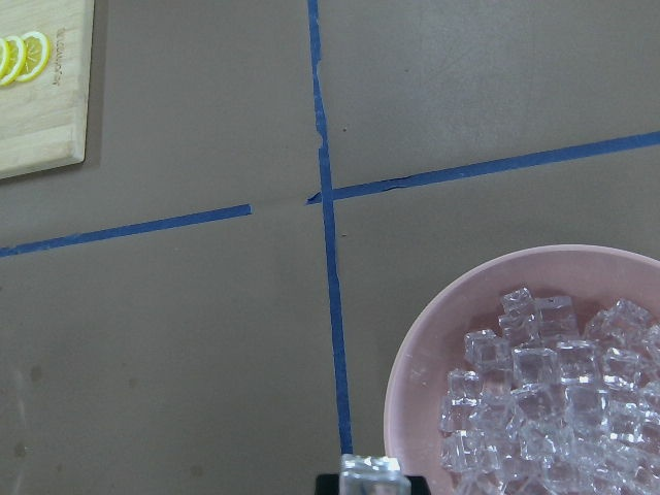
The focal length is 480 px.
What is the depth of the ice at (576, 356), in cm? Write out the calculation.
Actual size ≈ 2.6 cm
Edge pixels: (574, 341), (580, 383)
Size in the image = √((580 − 574)² + (383 − 341)²) = 42 px
Depth = focal length × actual size ÷ size in the image = 480 × 2.6 ÷ 42 = 29.7 cm
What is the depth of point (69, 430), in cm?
43.7
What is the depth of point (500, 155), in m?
0.383
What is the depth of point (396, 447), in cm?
27.4
